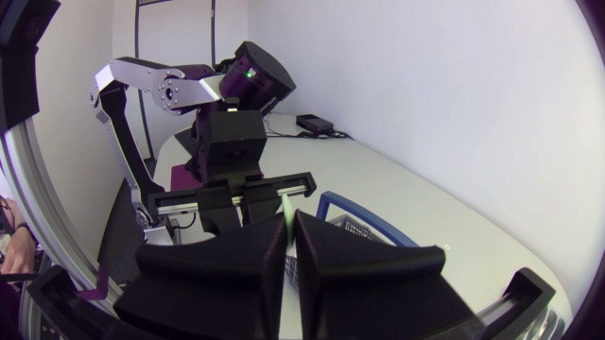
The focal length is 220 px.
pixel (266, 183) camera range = 7.6 inches.
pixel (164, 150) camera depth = 39.1 inches.
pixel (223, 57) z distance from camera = 95.9 inches.
